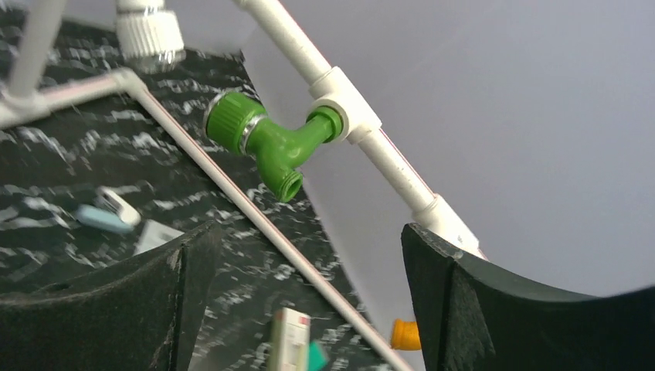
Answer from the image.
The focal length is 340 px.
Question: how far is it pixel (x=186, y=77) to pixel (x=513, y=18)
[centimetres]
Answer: 64.5

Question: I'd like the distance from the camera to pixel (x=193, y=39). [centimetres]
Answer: 79.7

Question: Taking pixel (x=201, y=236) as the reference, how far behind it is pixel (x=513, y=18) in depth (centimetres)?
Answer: 43.8

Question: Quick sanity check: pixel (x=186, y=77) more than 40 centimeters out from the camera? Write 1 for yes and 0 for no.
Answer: 1

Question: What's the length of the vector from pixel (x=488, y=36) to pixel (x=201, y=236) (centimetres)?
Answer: 63.7

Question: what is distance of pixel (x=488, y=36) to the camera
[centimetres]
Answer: 58.7

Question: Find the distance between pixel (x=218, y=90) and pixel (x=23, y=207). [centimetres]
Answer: 46.6

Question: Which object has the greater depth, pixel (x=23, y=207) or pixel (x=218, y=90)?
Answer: pixel (x=218, y=90)

